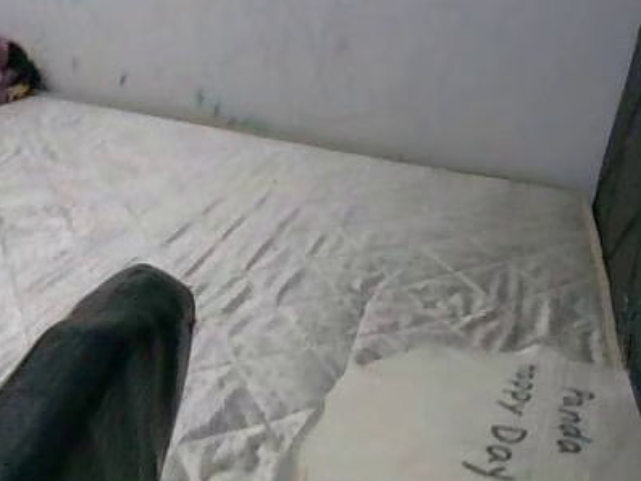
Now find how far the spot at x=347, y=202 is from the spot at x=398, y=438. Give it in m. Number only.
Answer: 0.73
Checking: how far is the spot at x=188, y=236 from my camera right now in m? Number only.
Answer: 0.99
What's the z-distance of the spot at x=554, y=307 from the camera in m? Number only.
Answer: 0.87
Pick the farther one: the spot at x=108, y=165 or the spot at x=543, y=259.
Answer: spot at x=108, y=165
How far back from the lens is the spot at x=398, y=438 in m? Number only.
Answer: 0.43
